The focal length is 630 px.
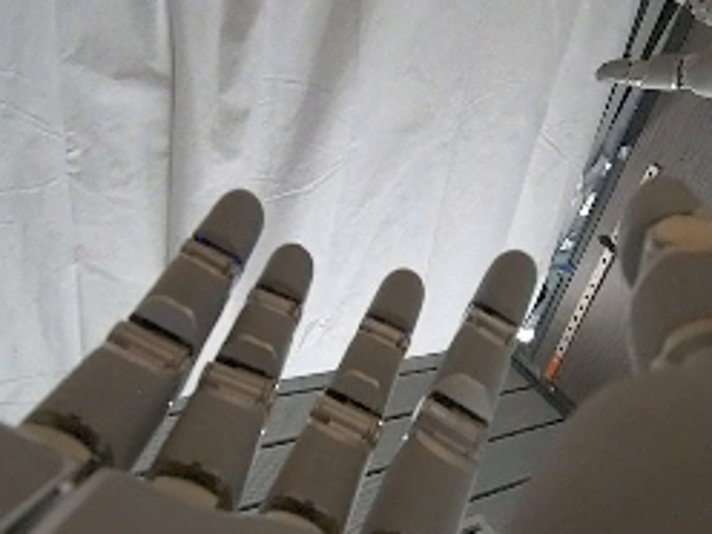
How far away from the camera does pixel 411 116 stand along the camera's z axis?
0.983m

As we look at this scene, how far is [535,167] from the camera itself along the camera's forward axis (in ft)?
3.875

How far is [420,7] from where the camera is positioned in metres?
0.911

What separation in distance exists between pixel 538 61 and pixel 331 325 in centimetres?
52.2

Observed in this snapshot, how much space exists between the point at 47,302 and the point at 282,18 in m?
0.442

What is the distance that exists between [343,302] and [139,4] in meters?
0.518

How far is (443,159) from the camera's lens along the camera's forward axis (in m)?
1.057

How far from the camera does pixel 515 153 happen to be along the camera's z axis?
3.727 feet

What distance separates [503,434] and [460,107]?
1555 millimetres

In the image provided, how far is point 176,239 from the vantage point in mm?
876

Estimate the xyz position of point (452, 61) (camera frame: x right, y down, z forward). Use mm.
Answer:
(144, -272, 979)

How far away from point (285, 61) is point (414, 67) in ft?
0.640

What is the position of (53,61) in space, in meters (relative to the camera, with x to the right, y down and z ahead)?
(-0.317, -0.194, 0.722)

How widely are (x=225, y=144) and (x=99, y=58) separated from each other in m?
0.158

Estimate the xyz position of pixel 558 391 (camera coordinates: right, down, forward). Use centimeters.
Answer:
(84.8, 48.6, 257.8)

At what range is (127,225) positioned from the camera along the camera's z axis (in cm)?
84.2

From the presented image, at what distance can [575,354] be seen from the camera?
2.501 m

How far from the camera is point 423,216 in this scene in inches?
43.06
